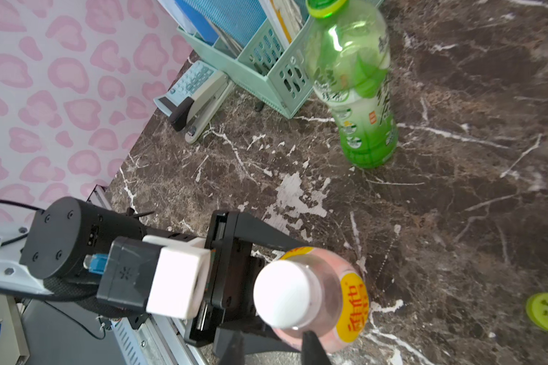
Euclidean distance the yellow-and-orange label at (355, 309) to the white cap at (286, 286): 59 mm
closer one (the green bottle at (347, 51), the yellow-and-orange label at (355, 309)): the yellow-and-orange label
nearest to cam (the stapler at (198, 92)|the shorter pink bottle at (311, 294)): the shorter pink bottle
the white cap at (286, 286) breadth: 34 mm
